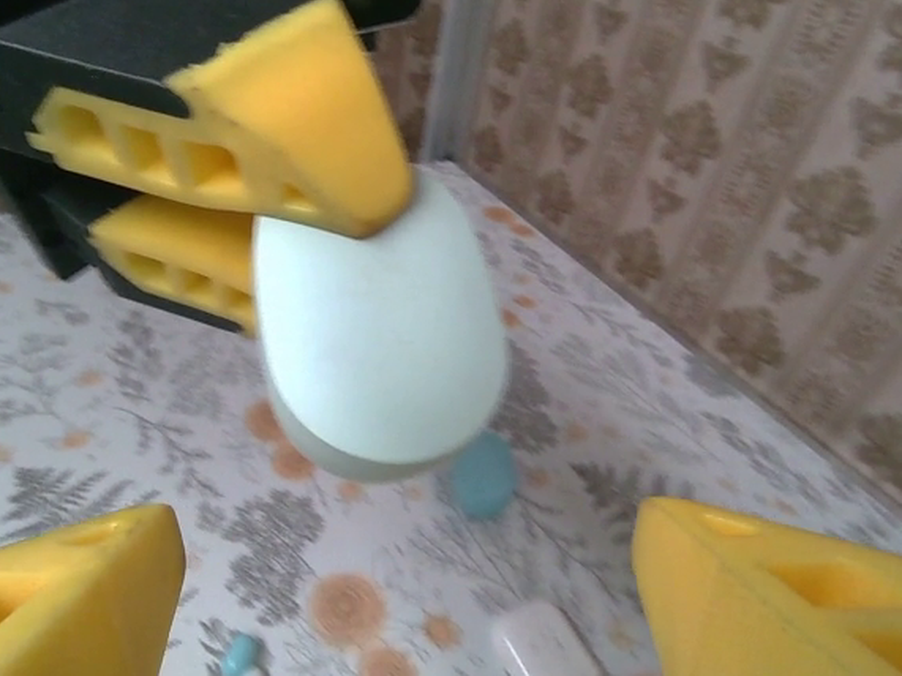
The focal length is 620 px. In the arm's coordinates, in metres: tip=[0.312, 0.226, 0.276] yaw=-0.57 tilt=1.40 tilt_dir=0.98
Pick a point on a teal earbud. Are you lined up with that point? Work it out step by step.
Teal earbud: at (484, 474)
Going straight down, the gripper lands at: (408, 531)
Gap right in the image ≈ 0.088 m
Gap up in the image ≈ 0.206 m
Image right, in the arm's axes = (cos(yaw), sin(yaw)) = (cos(-0.57), sin(-0.57)) = (0.842, -0.540)
Image up, in the arm's axes = (-sin(yaw), cos(yaw)) = (0.540, 0.842)
Move = gap right × image right + gap up × image up = 0.088 × (0.842, -0.540) + 0.206 × (0.540, 0.842) = (0.185, 0.126) m
Target = tip + move = (0.312, 0.226) + (0.185, 0.126) = (0.497, 0.352) m
Distance to move = √(0.185² + 0.126²) = 0.224 m
Lined up (within 0.02 m)? 0.224 ≥ 0.02, so no
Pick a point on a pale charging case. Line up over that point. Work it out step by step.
Pale charging case: at (381, 335)
Going straight down, the gripper lands at: (408, 531)
Gap right in the image ≈ -0.007 m
Gap up in the image ≈ 0.019 m
Image right, in the arm's axes = (cos(yaw), sin(yaw)) = (cos(-0.57), sin(-0.57)) = (0.842, -0.540)
Image up, in the arm's axes = (-sin(yaw), cos(yaw)) = (0.540, 0.842)
Move = gap right × image right + gap up × image up = -0.007 × (0.842, -0.540) + 0.019 × (0.540, 0.842) = (0.004, 0.020) m
Target = tip + move = (0.312, 0.226) + (0.004, 0.020) = (0.316, 0.246) m
Distance to move = √(0.004² + 0.020²) = 0.02040 m
Already lined up (within 0.02 m)? 0.02040 ≥ 0.02, so no
